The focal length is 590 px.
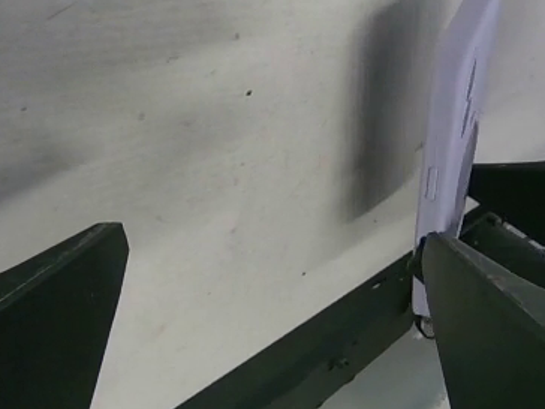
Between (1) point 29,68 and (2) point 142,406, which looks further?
(2) point 142,406

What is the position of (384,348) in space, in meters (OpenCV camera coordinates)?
(0.100, 0.128, 0.530)

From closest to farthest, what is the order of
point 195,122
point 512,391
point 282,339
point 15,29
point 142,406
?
point 512,391 < point 15,29 < point 195,122 < point 142,406 < point 282,339

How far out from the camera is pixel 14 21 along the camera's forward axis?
0.131m

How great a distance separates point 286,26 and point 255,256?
0.368 feet

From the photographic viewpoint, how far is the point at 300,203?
0.273 metres

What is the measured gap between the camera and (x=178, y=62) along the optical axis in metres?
0.173

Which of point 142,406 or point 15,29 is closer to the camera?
point 15,29

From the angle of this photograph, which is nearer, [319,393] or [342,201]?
[342,201]

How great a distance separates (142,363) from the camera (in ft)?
0.826

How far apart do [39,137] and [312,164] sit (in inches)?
5.28

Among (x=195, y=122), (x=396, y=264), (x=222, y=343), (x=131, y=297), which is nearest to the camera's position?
(x=195, y=122)

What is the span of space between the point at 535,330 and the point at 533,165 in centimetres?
23.3

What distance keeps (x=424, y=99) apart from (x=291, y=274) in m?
0.117

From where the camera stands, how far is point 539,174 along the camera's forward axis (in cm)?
28.9

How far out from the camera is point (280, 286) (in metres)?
0.307

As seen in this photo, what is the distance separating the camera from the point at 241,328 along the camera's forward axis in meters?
0.302

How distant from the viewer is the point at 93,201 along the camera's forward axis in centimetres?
17.9

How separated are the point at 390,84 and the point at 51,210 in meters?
0.169

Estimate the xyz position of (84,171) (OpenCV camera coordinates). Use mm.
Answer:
(-54, -10, 170)

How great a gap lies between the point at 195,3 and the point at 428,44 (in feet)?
0.501

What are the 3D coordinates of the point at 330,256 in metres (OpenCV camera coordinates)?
(0.033, 0.029, 0.333)

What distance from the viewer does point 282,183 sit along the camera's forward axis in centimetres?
25.3
